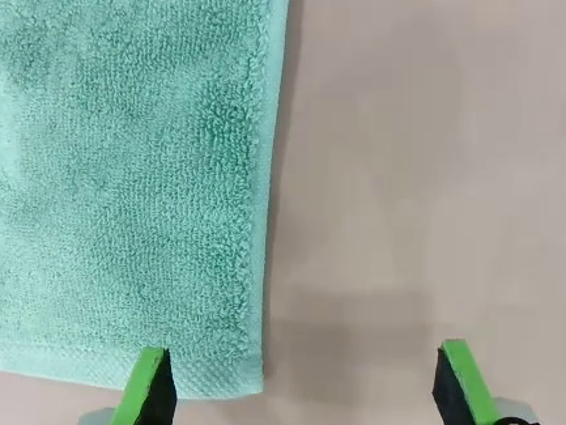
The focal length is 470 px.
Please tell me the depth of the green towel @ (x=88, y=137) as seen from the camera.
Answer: 155 mm.
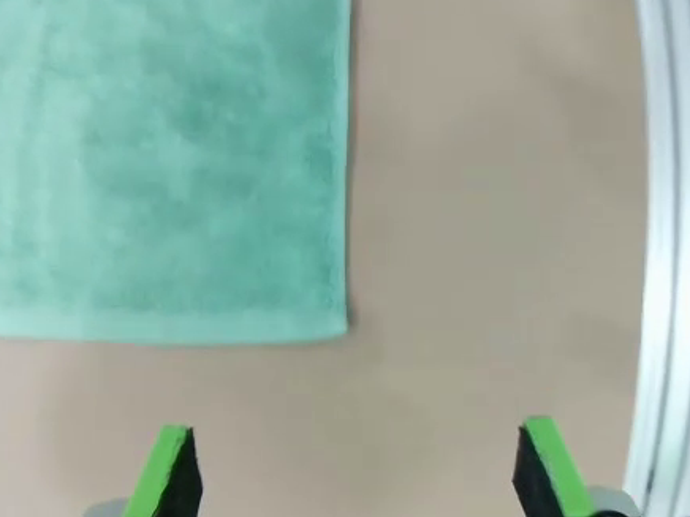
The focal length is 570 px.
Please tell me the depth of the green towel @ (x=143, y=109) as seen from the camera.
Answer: 333 mm.
